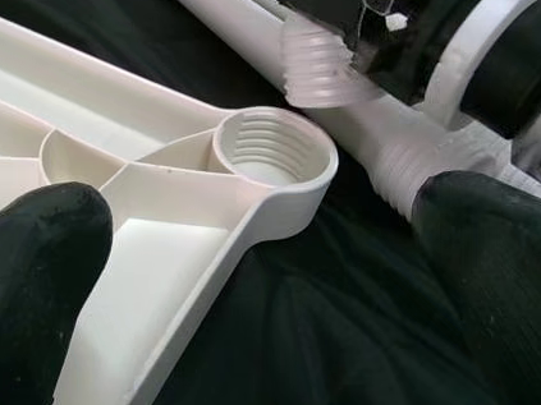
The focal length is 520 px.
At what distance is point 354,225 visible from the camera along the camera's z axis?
23.0cm

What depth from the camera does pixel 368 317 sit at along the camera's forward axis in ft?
0.653

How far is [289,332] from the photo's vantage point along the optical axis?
18.4cm

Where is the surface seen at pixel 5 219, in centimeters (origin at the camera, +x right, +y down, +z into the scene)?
(-3.8, 0.2, 7.1)

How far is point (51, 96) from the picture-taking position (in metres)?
0.246

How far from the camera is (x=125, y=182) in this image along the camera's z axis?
182mm

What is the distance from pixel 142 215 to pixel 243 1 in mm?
199

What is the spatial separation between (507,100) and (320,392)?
4.21 inches

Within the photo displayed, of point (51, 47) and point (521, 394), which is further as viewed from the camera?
point (51, 47)

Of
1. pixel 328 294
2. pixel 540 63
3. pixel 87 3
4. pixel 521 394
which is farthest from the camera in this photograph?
pixel 87 3

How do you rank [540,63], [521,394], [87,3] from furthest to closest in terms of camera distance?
1. [87,3]
2. [540,63]
3. [521,394]

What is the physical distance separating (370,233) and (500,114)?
80 mm

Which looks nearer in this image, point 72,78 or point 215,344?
point 215,344

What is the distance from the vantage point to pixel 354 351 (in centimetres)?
18.7

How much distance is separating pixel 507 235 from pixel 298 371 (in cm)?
11.2

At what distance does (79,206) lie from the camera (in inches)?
3.27

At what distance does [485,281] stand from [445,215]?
15mm

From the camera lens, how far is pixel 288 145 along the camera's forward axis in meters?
0.233

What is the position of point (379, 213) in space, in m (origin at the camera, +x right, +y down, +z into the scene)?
(0.048, 0.005, 0.239)

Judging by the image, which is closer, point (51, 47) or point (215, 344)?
point (215, 344)

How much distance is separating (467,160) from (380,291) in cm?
6.5

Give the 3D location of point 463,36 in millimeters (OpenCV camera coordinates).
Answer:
(57, -49, 157)

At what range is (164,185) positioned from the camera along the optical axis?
0.611ft
